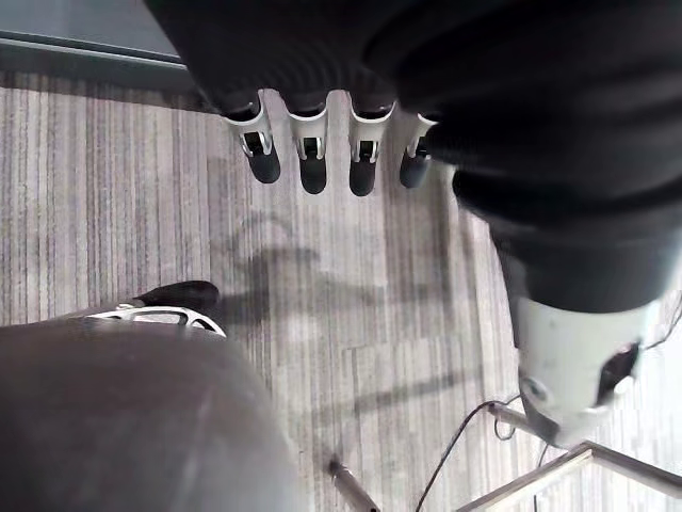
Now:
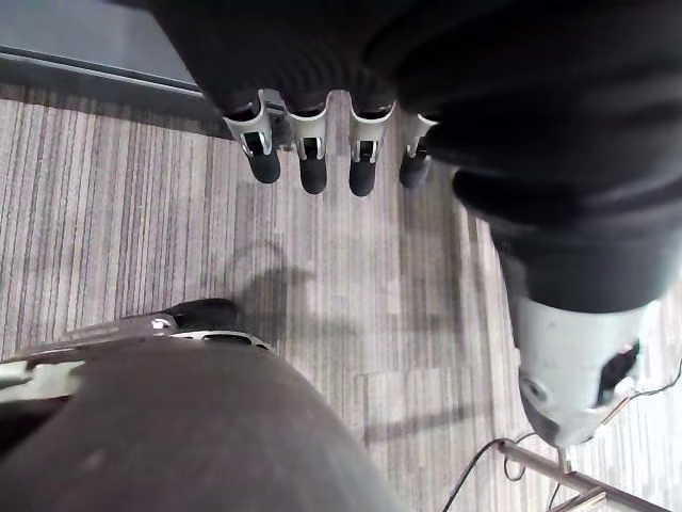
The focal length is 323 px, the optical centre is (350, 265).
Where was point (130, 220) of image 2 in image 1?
[95, 204]
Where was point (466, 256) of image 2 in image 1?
[454, 224]
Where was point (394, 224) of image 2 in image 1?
[379, 195]
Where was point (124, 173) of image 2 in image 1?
[83, 154]
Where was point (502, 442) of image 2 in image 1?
[492, 404]
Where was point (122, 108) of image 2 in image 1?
[76, 83]
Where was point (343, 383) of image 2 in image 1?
[331, 358]
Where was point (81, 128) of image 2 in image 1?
[34, 108]
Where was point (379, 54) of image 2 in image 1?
on the gripper
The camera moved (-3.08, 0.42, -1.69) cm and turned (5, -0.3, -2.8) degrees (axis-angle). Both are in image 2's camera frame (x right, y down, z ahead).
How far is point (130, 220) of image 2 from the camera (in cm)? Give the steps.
In image 1: (95, 204)
Lens distortion: small
Corrected for the turn = (95, 204) rotated by (-5, 0.3, 2.8) degrees = (104, 221)
Disparity in x = 104 − 130 = -26 px
Pixels from centre = 104 − 350 = -246 px
Depth = (focal length × move right − pixels from centre × move ahead) ÷ disparity = (323 × (-3.08) − (-246) × (-1.69)) ÷ (-26) = (-994.84 − 415.74) ÷ (-26) = -1410.58 ÷ (-26) = 54.3 cm
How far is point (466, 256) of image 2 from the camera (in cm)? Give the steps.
In image 1: (454, 224)
Lens distortion: small
Corrected for the turn = (454, 224) rotated by (-5, 0.3, 2.8) degrees = (456, 257)
Disparity in x = 456 − 466 = -10 px
Pixels from centre = 456 − 350 = 106 px
Depth = (focal length × move right − pixels from centre × move ahead) ÷ disparity = (323 × (-3.08) − 106 × (-1.69)) ÷ (-10) = (-994.84 − (-179.14)) ÷ (-10) = -815.7 ÷ (-10) = 81.6 cm
